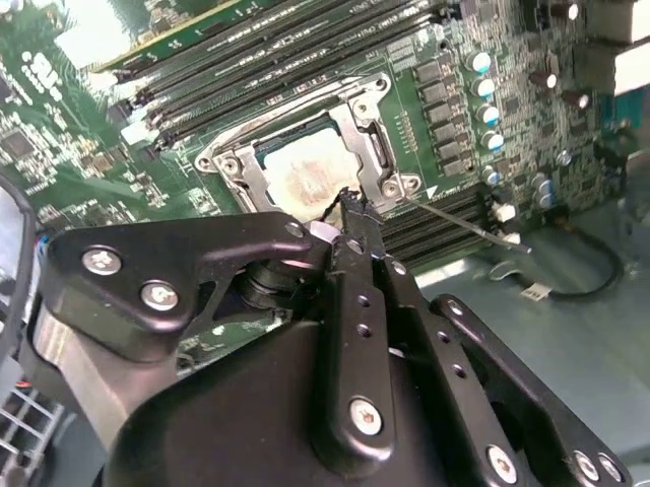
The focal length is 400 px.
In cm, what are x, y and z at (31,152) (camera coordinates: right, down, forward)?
(-13.9, -4.3, 19.1)

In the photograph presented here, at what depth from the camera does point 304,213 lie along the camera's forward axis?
21.3 cm

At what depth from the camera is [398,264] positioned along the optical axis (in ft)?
0.42

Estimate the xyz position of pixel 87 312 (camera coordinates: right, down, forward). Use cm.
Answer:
(-3.8, 1.2, 6.5)

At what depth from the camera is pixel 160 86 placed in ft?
0.58

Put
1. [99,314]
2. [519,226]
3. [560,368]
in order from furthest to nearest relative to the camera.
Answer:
[519,226]
[560,368]
[99,314]

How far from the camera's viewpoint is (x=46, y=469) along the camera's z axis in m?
0.24

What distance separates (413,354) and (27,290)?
0.595 ft

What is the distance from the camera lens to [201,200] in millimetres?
212

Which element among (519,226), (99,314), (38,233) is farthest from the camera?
(519,226)

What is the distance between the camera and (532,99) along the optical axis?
0.20m

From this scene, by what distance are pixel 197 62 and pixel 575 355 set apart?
213 millimetres

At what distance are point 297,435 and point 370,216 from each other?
10.2 centimetres

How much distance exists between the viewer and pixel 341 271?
104 mm

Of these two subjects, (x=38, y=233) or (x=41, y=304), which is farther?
(x=38, y=233)

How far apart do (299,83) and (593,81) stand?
0.444 feet

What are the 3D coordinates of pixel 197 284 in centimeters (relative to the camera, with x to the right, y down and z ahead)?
(-2.4, 0.8, 7.8)

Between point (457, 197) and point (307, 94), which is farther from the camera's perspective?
point (457, 197)

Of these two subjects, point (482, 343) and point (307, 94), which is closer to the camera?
point (482, 343)

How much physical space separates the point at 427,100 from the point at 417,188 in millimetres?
48

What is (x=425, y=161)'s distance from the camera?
0.696 feet

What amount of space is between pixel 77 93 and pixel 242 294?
0.14m

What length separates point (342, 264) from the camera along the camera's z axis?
110 mm
